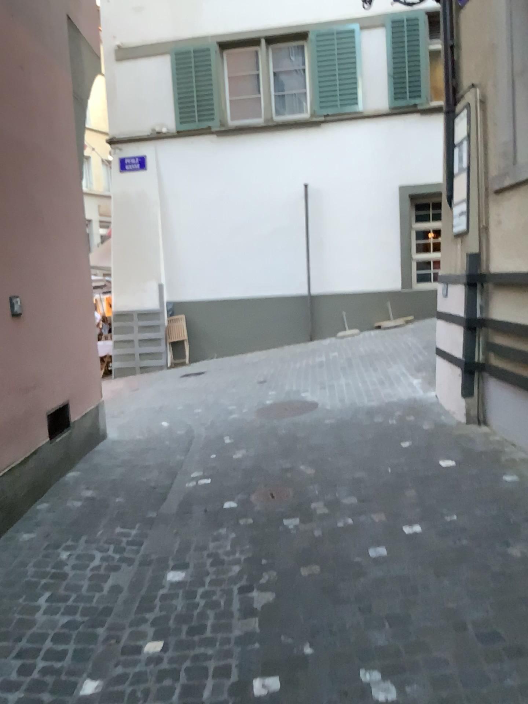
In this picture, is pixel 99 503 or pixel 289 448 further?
pixel 289 448

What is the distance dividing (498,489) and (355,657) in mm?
1801

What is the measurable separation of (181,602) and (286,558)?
62 cm

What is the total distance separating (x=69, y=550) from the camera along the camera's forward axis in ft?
10.8

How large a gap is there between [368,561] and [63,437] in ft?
8.46

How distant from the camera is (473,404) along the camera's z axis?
497cm

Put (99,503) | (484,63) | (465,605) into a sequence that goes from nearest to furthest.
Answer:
1. (465,605)
2. (99,503)
3. (484,63)

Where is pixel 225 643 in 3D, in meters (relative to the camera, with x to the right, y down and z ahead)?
(-0.15, 1.23, 2.43)

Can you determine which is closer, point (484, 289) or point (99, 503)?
point (99, 503)

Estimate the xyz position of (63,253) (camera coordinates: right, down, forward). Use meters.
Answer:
(-1.63, -0.75, 4.83)

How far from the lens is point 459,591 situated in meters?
2.63

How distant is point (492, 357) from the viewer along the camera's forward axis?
4664 mm

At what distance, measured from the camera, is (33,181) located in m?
4.12

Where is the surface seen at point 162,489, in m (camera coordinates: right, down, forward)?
(-0.72, 1.05, 4.25)

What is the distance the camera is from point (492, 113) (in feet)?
14.3

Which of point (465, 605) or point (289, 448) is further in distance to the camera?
point (289, 448)

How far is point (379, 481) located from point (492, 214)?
7.29 ft

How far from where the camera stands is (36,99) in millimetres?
4312

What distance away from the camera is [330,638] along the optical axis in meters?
2.39

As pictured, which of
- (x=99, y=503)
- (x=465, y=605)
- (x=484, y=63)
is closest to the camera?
(x=465, y=605)

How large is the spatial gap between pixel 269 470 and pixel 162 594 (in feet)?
5.72

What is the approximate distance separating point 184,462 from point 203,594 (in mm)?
2049

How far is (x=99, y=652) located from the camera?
7.95 feet
